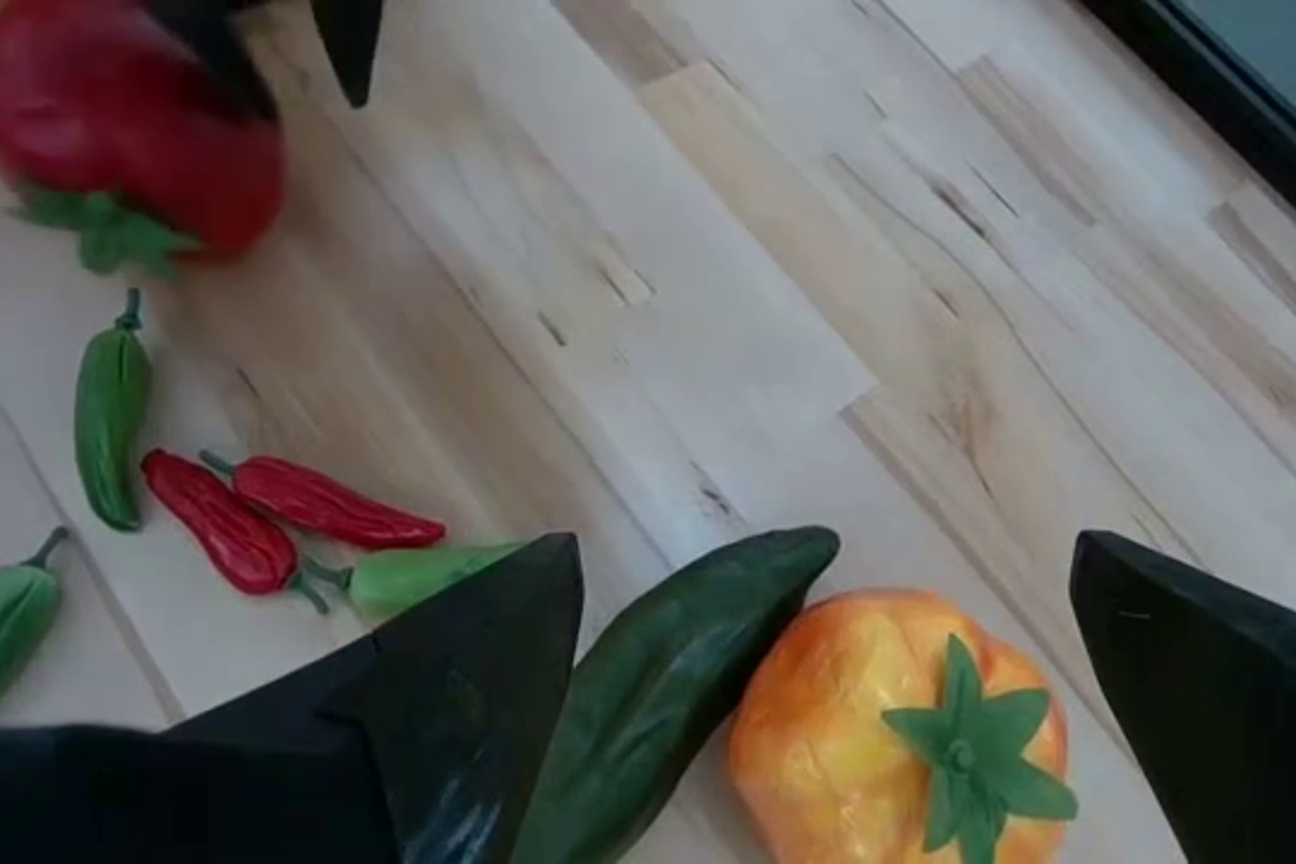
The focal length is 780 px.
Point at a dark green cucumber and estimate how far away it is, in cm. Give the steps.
Pixel: (675, 673)
Endpoints: (594, 643), (715, 726)
Size in the image = sqrt((715 - 594)^2 + (726 - 643)^2) = 147 px
Physical size ≈ 3.8 cm
Distance = focal length * physical size / size in the image = 780 * 3.8 / 147 = 20.2 cm
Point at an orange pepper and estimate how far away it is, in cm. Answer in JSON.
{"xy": [903, 718], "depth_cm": 16.5}
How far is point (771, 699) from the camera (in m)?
0.183
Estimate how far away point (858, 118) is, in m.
0.319
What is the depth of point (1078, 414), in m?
0.287
